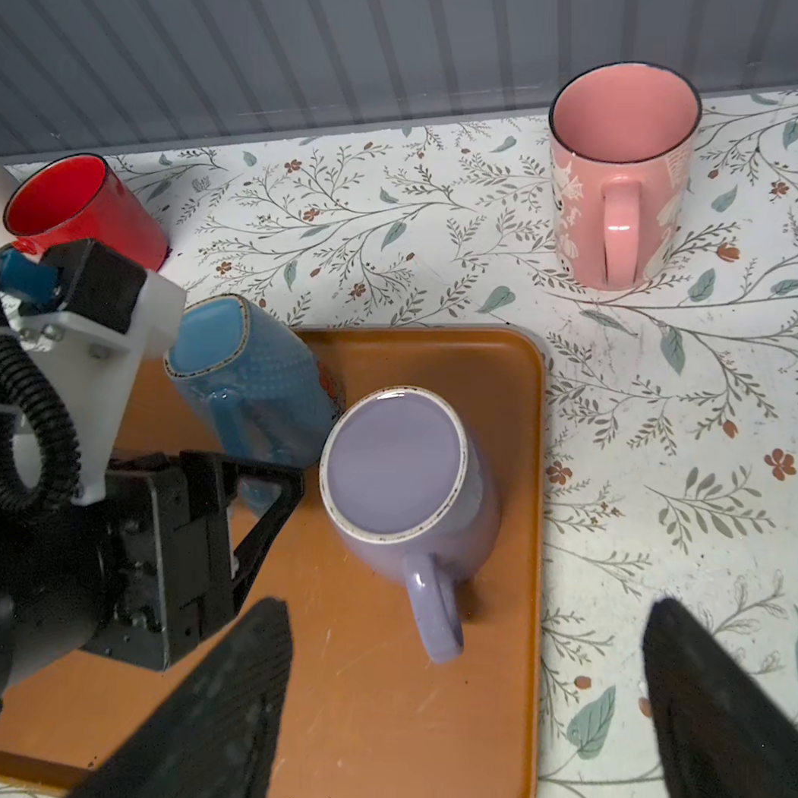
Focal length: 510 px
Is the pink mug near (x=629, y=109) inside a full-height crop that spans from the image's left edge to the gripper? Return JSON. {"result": "no"}
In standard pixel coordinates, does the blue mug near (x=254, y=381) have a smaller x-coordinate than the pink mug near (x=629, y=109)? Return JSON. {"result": "yes"}
